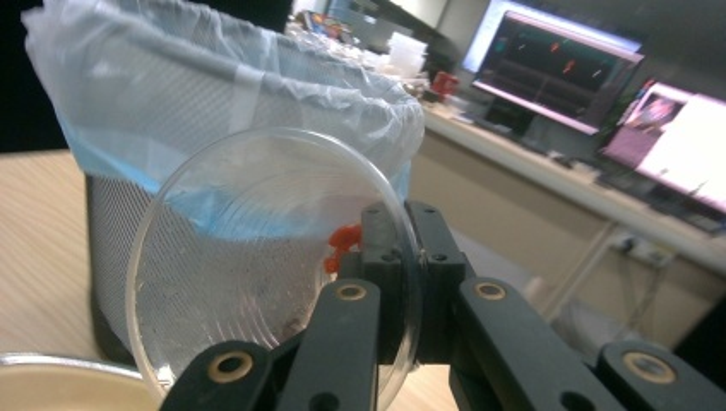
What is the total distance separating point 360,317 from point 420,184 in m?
1.568

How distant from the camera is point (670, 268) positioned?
1.269 m

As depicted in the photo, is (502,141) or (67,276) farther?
(502,141)

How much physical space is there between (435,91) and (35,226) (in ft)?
5.317

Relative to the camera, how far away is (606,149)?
1575 mm

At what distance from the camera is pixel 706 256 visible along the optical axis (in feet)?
3.962

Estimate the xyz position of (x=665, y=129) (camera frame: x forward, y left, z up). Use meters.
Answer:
(1.461, -1.199, 0.301)

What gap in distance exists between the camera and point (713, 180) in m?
1.424

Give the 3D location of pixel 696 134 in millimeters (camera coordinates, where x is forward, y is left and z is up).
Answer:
(1418, -1280, 272)

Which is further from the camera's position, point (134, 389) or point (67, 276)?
point (67, 276)

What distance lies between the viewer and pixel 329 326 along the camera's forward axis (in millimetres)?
61

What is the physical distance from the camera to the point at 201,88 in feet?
0.546

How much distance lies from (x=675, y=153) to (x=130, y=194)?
1.864m

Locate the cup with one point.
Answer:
(264, 257)

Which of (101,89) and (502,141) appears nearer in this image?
(101,89)

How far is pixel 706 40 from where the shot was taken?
214.4cm

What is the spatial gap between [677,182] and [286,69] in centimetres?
174.1

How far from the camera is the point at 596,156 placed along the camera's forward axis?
5.554ft
